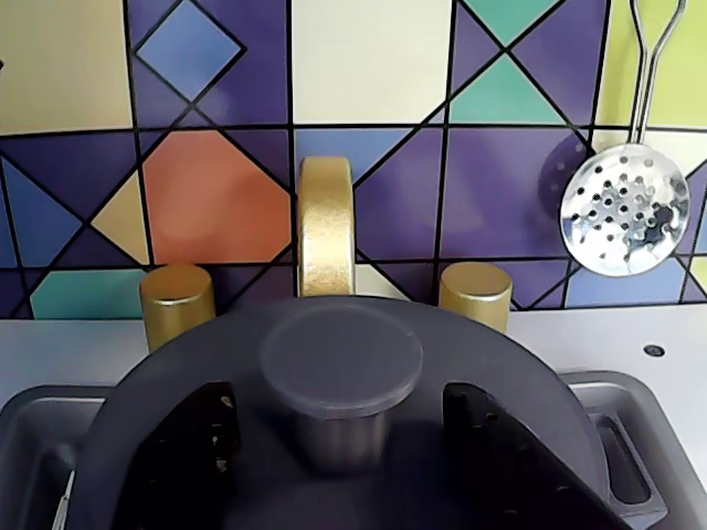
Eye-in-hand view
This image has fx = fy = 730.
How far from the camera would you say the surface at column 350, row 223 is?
Looks like 19.8 centimeters.

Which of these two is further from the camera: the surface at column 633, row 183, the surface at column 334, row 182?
The surface at column 633, row 183 is the more distant one.

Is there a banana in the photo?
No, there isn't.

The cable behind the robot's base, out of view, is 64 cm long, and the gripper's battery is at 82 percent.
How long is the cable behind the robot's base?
The cable behind the robot's base is 64 cm long.

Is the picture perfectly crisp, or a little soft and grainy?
The picture is a little soft and grainy.

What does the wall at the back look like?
The wall is covered in a colourful geometric pattern with dark lines between the shapes.

